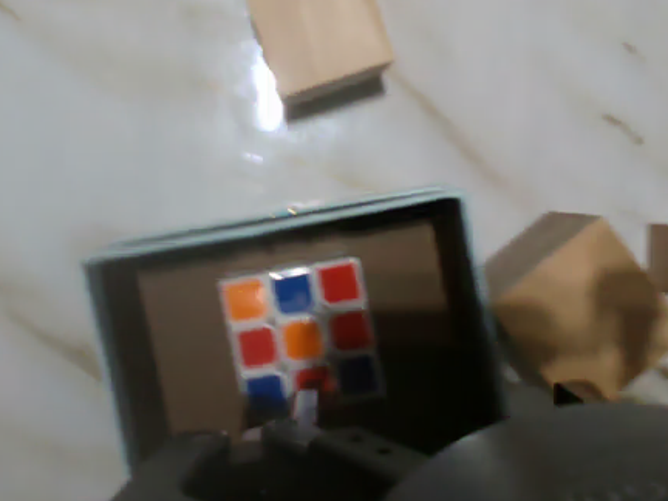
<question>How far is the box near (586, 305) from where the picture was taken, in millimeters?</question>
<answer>It's about 280 mm away.</answer>
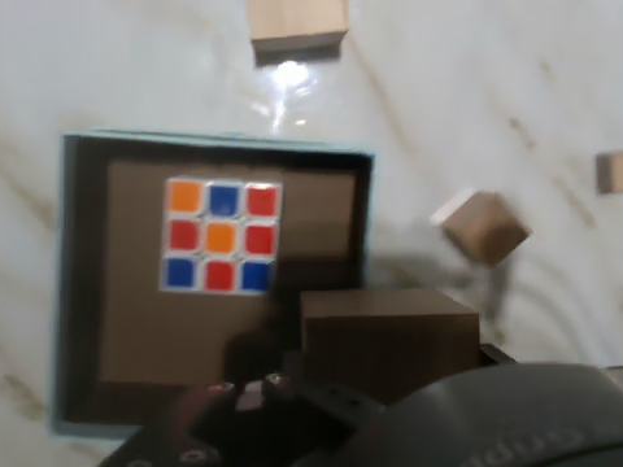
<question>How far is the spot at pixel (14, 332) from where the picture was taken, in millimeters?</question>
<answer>It's about 346 mm away.</answer>
